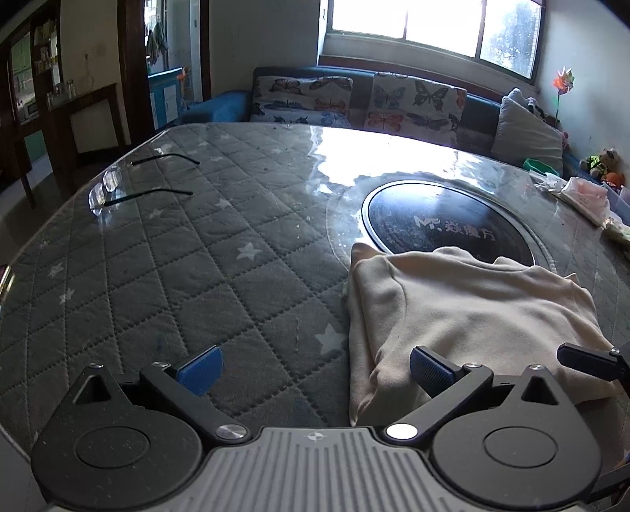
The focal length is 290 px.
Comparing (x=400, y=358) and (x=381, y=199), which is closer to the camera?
(x=400, y=358)

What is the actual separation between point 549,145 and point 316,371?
7.161ft

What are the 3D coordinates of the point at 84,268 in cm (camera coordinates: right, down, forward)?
(-24.8, -0.9, 23.8)

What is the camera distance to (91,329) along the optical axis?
0.189 m

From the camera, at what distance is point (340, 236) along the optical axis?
0.291 metres

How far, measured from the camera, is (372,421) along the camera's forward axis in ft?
0.443

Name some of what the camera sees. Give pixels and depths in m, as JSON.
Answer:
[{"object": "round black glossy inset plate", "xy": [445, 225], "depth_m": 0.330}]

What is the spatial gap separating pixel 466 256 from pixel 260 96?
174.0 cm

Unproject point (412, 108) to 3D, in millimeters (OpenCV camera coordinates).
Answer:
(568, -1012, 1480)

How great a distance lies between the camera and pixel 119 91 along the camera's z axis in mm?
1653

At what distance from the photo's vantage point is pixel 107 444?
0.046m

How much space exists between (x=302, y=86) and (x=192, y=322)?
173.1 centimetres

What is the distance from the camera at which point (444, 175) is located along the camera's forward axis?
435 mm

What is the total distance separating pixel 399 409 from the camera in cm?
13.4

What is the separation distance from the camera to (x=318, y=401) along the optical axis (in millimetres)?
171

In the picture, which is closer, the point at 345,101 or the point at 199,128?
the point at 199,128

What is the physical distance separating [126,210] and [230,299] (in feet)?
0.736
